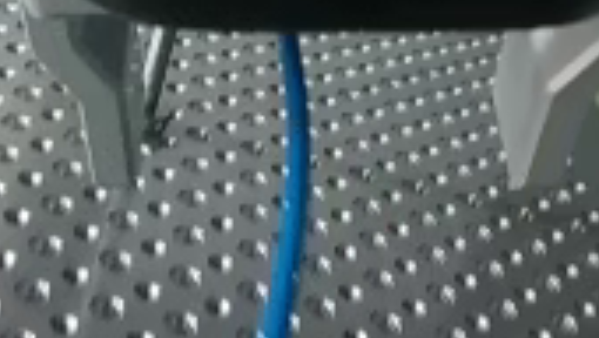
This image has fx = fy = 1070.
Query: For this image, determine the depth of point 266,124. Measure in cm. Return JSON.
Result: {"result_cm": 39.2}
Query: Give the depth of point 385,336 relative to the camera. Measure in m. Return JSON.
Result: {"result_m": 0.309}
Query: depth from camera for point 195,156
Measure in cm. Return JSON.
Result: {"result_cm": 36.0}
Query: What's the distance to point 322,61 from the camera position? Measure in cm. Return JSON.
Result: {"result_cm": 45.6}
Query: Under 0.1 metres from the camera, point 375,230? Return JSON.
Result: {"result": false}
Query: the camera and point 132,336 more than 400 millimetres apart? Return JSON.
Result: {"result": false}
